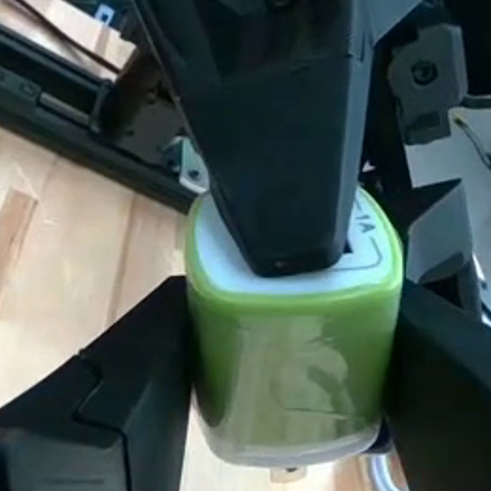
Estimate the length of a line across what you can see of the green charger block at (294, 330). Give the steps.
Actual span ≈ 2.6 cm
Endpoints: (198, 333), (394, 327)
Span in the image = sqrt((394 - 198)^2 + (333 - 327)^2) = 196 px
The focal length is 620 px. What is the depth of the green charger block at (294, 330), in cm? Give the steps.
Depth = focal length * actual span / span in the image = 620 * 2.6 / 196 = 8.2 cm
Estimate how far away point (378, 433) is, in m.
0.092
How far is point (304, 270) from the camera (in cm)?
7.8
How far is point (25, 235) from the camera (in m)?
0.326
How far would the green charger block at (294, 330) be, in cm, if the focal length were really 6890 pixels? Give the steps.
Depth = focal length * actual span / span in the image = 6890 * 2.6 / 196 = 91.4 cm
